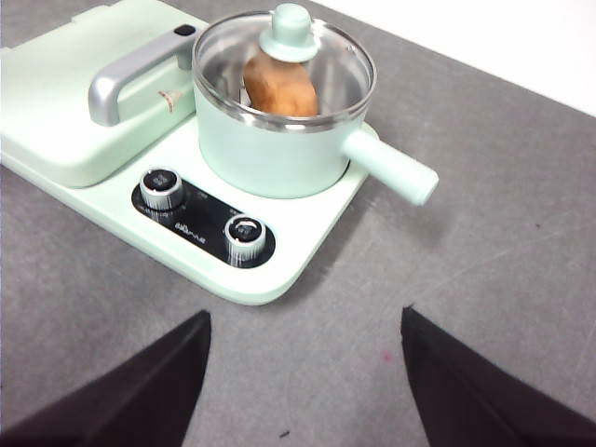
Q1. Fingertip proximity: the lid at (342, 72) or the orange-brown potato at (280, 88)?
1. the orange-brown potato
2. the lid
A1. 1. the orange-brown potato

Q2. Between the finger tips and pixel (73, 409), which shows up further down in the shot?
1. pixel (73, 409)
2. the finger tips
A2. 1. pixel (73, 409)

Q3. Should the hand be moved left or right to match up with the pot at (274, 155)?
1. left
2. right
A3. 1. left

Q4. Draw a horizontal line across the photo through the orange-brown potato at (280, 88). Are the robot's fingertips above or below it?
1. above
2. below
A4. 2. below

